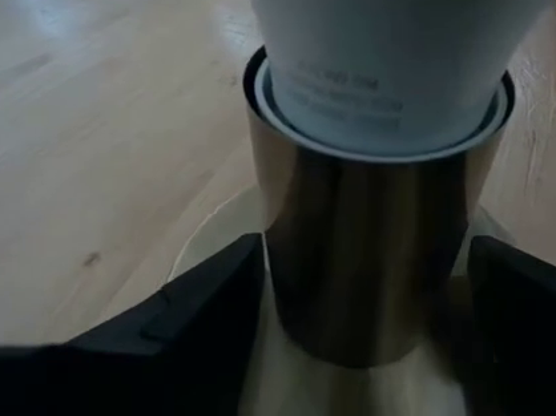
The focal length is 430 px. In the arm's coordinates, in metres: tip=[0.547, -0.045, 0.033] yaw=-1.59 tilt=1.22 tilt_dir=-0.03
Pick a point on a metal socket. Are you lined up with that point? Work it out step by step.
Metal socket: pixel (363, 257)
Going straight down, the gripper lands at: (357, 311)
Error right in the image: about -0.004 m
Error up in the image: about -0.017 m, ignoring height (the point only appears above the landing spot because of the viewpoint)
Image right, in the arm's axes = (cos(yaw), sin(yaw)) = (cos(-1.59), sin(-1.59)) = (-0.019, -1.000)
Image up, in the arm's axes = (-sin(yaw), cos(yaw)) = (1.000, -0.019)
Move = error right * image right + error up * image up = -0.004 * (-0.019, -1.000) + (-0.017) * (1.000, -0.019) = (-0.017, 0.004) m
Target = tip + move = (0.547, -0.045) + (-0.017, 0.004) = (0.530, -0.041) m
Distance to move = sqrt((-0.017)^2 + 0.004^2) = 0.017 m
Lined up (within 0.02 m)? 0.017 < 0.02, so yes
